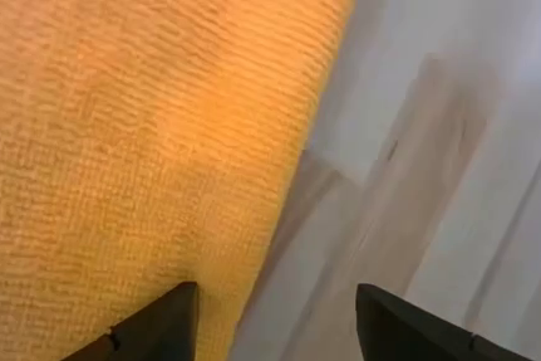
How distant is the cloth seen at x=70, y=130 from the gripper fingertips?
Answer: It measures 6.6cm.
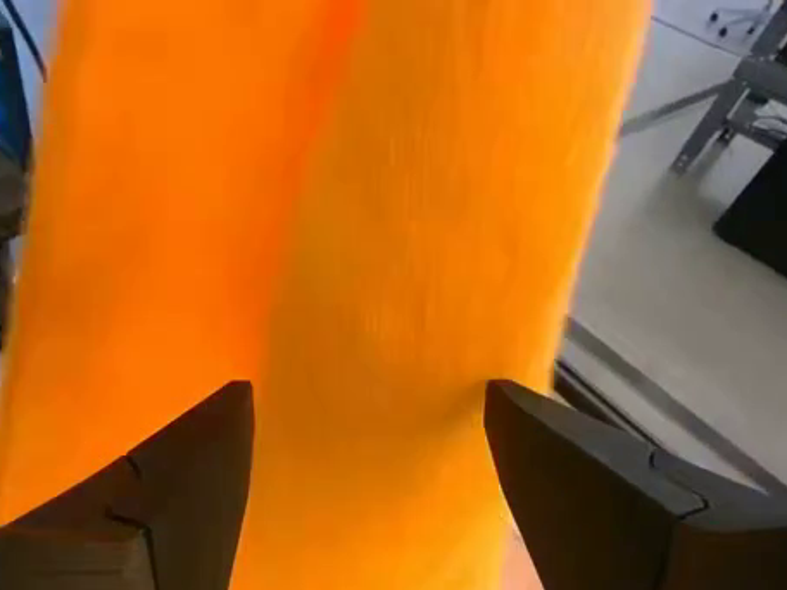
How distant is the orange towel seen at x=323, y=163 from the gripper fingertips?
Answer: It measures 4.8cm.
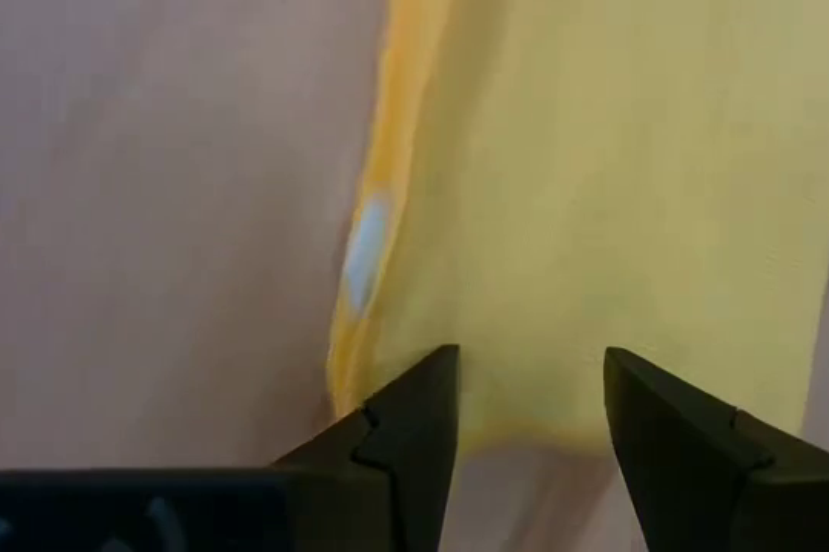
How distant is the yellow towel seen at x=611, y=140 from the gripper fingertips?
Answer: It measures 6.1cm.
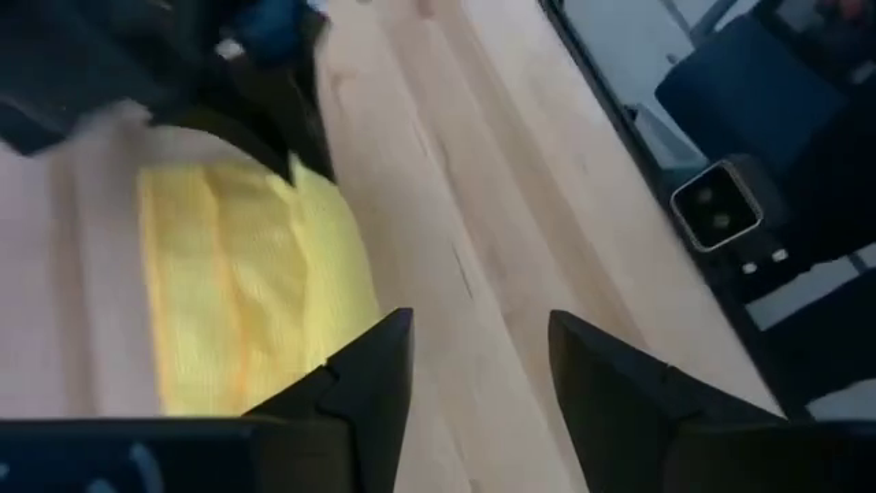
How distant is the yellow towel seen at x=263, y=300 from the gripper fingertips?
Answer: It measures 13.4cm.
